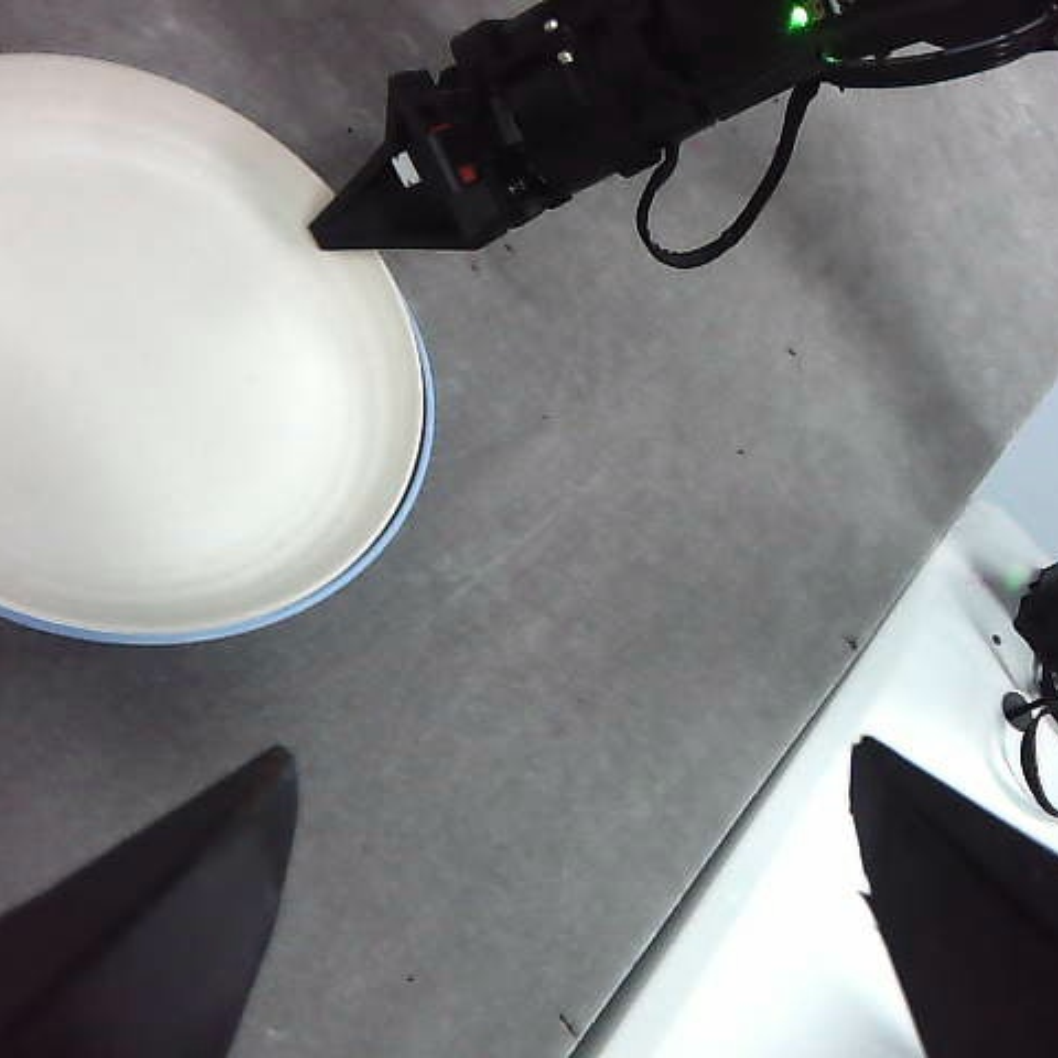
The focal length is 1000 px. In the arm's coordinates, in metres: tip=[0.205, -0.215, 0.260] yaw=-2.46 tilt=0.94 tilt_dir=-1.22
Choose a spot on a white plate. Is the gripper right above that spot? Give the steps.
White plate: at (122, 331)
Where the gripper would land: (273, 969)
Error right in the image: about -0.084 m
Error up in the image: about 0.188 m
Image right, in the arm's axes = (cos(yaw), sin(yaw)) = (cos(-2.46), sin(-2.46)) = (-0.777, -0.630)
Image up, in the arm's axes = (-sin(yaw), cos(yaw)) = (0.630, -0.777)
Move = error right * image right + error up * image up = -0.084 * (-0.777, -0.630) + 0.188 * (0.630, -0.777) = (0.184, -0.093) m
Target = tip + move = (0.205, -0.215) + (0.184, -0.093) = (0.389, -0.308) m
Distance to move = sqrt(0.184^2 + (-0.093)^2) = 0.206 m
Lined up (within 0.02 m)? 0.206 >= 0.02, so no
